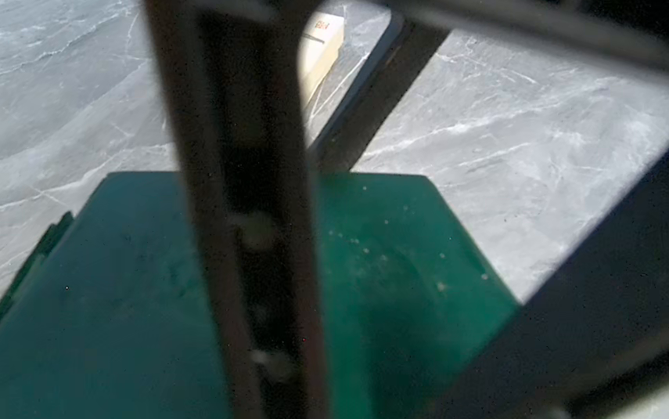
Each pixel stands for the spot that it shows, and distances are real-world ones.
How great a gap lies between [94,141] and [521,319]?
0.362 m

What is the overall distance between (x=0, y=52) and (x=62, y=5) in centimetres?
8.1

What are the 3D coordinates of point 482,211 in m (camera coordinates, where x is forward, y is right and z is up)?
(0.336, 0.087, 0.001)

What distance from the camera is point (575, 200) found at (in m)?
0.344

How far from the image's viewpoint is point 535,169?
35.9 cm

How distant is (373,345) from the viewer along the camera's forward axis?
7.9cm

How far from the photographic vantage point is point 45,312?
0.263 feet

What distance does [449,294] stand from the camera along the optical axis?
92 millimetres

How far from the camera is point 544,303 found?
5.6cm

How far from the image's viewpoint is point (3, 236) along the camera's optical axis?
1.006 ft

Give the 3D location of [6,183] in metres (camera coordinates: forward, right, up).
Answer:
(0.331, -0.222, 0.016)

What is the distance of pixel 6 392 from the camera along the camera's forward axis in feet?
0.217

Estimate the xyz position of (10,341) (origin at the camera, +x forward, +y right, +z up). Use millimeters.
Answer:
(74, -48, -18)

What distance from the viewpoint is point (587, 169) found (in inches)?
14.19
